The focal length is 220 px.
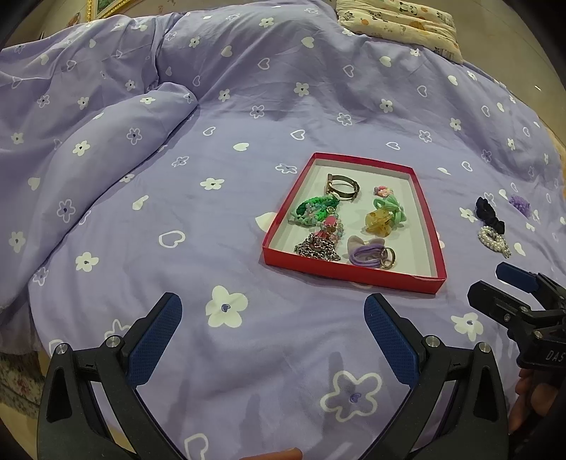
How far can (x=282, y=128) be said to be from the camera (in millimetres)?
515

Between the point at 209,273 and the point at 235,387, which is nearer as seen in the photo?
the point at 235,387

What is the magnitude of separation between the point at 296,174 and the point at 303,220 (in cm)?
13.6

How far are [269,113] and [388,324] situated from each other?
23.00 inches

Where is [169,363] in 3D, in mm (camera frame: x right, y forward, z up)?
(-93, 155, -117)

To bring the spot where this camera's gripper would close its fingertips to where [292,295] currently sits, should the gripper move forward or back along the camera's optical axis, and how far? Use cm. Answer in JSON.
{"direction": "forward", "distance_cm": 8.2}

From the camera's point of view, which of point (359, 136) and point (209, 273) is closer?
point (209, 273)

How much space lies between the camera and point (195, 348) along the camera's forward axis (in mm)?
165

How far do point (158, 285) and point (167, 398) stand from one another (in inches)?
4.90

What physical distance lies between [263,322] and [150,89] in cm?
85.0

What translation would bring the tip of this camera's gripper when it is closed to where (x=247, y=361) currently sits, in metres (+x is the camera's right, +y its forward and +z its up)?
(-0.021, 0.024, -0.069)

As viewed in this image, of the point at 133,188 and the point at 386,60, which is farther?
the point at 386,60

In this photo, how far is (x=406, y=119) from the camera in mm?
474

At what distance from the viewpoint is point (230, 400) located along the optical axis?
13.2cm

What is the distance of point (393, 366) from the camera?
0.070 meters

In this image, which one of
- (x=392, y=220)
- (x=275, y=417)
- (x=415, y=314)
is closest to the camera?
(x=275, y=417)

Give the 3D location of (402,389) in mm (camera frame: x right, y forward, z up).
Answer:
(99, 112, -119)

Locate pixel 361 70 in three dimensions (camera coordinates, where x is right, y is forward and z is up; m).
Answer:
(0.243, 0.443, 0.446)

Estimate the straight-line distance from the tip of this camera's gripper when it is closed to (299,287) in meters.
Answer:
0.098

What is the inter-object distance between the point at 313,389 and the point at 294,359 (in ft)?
0.099

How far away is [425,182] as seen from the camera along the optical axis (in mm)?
365

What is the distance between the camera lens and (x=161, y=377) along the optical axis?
0.472 ft

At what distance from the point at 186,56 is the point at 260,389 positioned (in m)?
0.843

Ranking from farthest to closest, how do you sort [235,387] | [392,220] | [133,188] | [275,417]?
[133,188] → [392,220] → [235,387] → [275,417]

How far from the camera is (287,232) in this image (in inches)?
11.44

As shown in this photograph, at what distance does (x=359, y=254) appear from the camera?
0.239m

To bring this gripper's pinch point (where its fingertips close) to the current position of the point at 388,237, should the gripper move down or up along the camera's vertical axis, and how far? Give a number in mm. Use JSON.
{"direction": "up", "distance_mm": 29}
